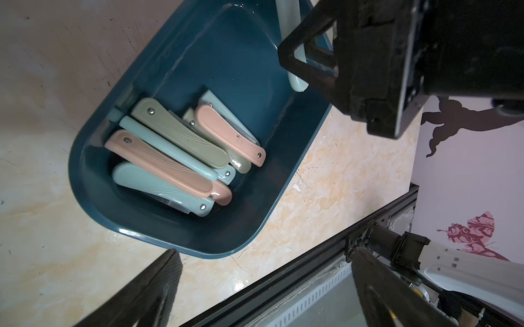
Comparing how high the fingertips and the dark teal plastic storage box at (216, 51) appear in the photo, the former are lower.
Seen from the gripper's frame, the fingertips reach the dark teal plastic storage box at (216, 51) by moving 5.0 centimeters to the left, 9.6 centimeters up and 16.0 centimeters forward.
